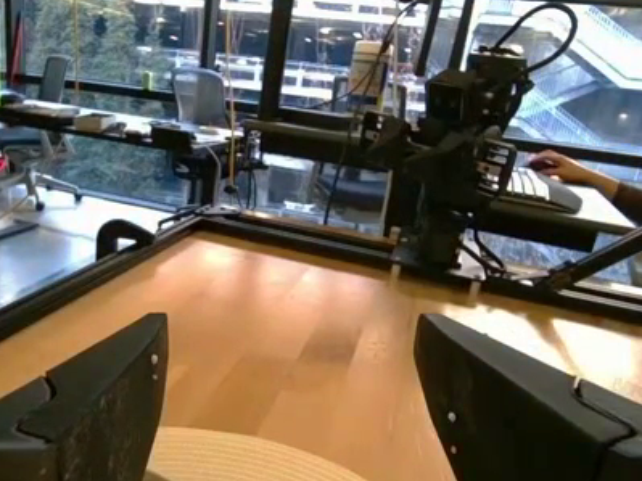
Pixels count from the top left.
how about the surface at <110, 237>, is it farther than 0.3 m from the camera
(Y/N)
Y

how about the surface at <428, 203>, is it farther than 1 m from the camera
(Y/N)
N

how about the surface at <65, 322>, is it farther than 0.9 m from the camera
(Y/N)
N

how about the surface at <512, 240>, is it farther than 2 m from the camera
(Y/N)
N

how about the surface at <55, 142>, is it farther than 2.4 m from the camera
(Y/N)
Y

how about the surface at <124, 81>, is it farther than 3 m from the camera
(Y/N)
Y

